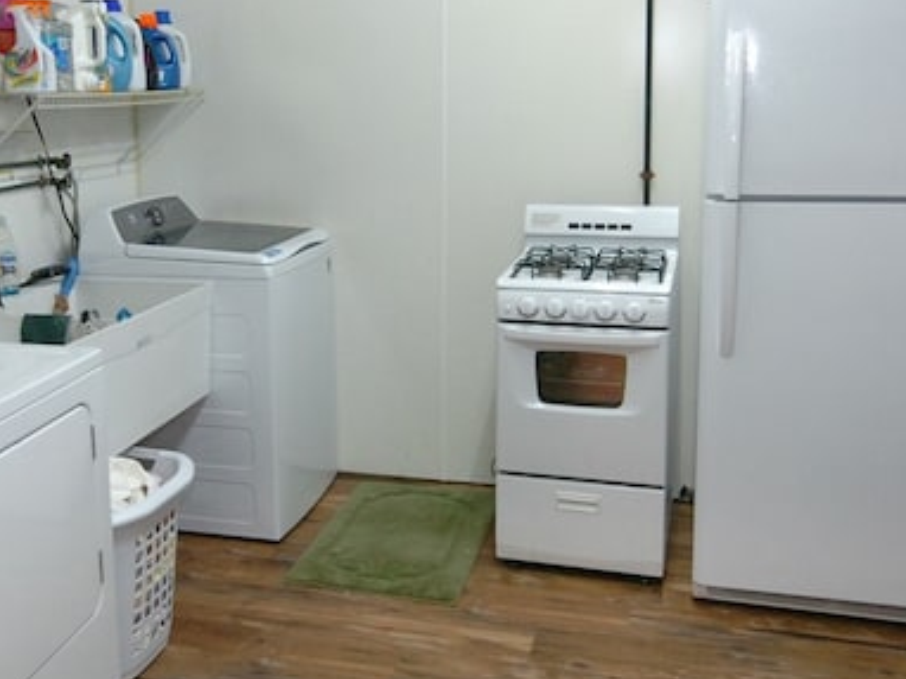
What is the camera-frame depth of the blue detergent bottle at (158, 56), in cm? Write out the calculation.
Edges: (157, 11), (170, 91)
Actual size across the line of sight ~ 25.9 cm
Size in pixels = sqrt((170 - 157)**2 + (91 - 11)**2) = 81 px
Focal length ~ 1110 px
Depth = focal length * actual size / size in pixels = 1110 * 25.9 / 81 = 354.9 cm
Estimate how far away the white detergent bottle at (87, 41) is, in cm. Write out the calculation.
Edges: (85, 1), (90, 91)
Actual size across the line of sight ~ 25.1 cm
Size in pixels = sqrt((90 - 85)**2 + (91 - 1)**2) = 90 px
Depth = focal length * actual size / size in pixels = 1110 * 25.1 / 90 = 309.6 cm
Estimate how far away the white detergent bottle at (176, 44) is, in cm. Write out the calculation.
Edges: (166, 9), (184, 88)
Actual size across the line of sight ~ 26.5 cm
Size in pixels = sqrt((184 - 166)**2 + (88 - 9)**2) = 81 px
Depth = focal length * actual size / size in pixels = 1110 * 26.5 / 81 = 363.1 cm
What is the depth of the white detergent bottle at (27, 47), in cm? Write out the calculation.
Edges: (23, 0), (33, 93)
Actual size across the line of sight ~ 23.7 cm
Size in pixels = sqrt((33 - 23)**2 + (93 - 0)**2) = 94 px
Depth = focal length * actual size / size in pixels = 1110 * 23.7 / 94 = 279.9 cm
